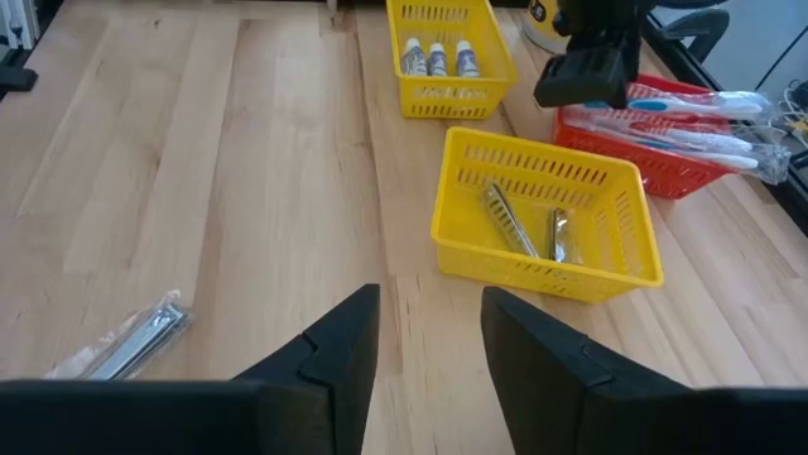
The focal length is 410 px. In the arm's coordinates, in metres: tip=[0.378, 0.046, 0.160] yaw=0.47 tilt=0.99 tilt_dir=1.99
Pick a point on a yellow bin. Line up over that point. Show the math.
Yellow bin: at (548, 176)
Going straight down, the gripper lands at: (395, 427)
Error right in the picture ≈ 0.123 m
Error up in the picture ≈ 0.187 m
Picture right, in the arm's axes = (cos(yaw), sin(yaw)) = (cos(0.47), sin(0.47)) = (0.892, 0.453)
Picture up, in the arm's axes = (-sin(yaw), cos(yaw)) = (-0.453, 0.892)
Move = error right · picture right + error up · picture up = 0.123 · (0.892, 0.453) + 0.187 · (-0.453, 0.892) = (0.025, 0.223) m
New position = tip + move = (0.378, 0.046) + (0.025, 0.223) = (0.403, 0.269) m
Distance to move = √(0.025² + 0.223²) = 0.224 m
Lined up before moving (within 0.02 m)? 0.224 ≥ 0.02, so no
